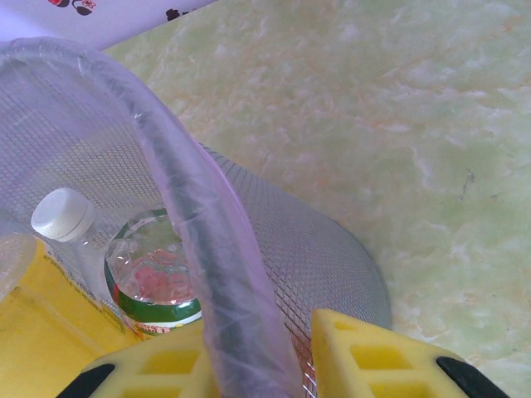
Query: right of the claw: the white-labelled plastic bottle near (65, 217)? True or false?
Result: false
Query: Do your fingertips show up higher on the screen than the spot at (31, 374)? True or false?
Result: true
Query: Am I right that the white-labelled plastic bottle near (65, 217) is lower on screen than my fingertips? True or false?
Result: false
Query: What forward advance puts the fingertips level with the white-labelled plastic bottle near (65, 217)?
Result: about 10.1cm
